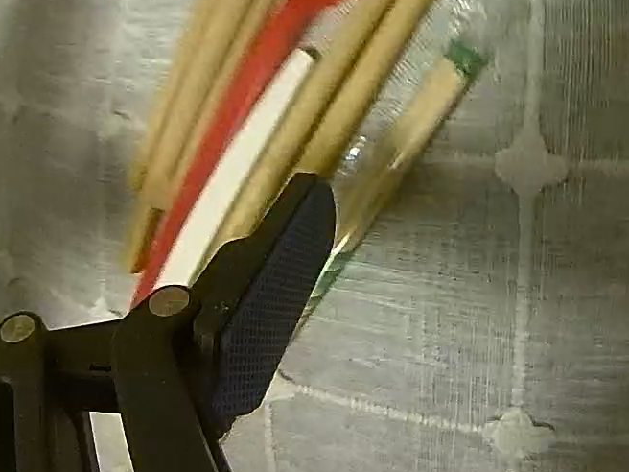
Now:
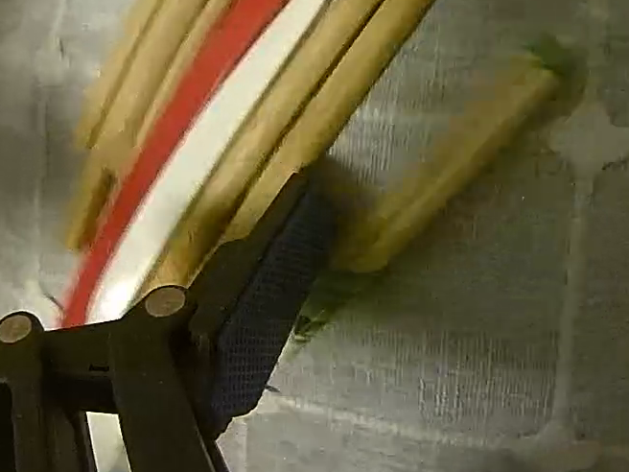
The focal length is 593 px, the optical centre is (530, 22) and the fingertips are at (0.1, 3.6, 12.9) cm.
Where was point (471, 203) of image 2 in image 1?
[434, 221]
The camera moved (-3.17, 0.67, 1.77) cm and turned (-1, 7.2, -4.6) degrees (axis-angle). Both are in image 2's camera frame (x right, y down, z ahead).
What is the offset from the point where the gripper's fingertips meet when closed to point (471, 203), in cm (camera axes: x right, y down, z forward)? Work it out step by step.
In image 1: (434, 221)
Lens distortion: small
Corrected for the turn = (434, 221) rotated by (1, -7.2, 4.6) degrees = (341, 204)
Shift in x = 341 − 471 = -130 px
Pixels from centre = 341 − 530 = -189 px
Depth = (focal length × move right − pixels from centre × move ahead) / shift = (593 × (-3.17) − (-189) × 1.77) / (-130) = (-1879.81 − (-334.53)) / (-130) = -1545.28 / (-130) = 11.9 cm
Right of the camera = (x − centre x) × depth / focal length = (471 − 530) × 11.9 / 593 = -1.2 cm
Down from the camera = (y − centre y) × depth / focal length = (203 − 22) × 11.9 / 593 = 3.6 cm
Offset = (right, down, depth) − fingertips = (-1.2, 3.6, 11.9) − (0.1, 3.6, 12.9) = (-1.3, 0.0, -1.0) cm
Between the fingers? yes
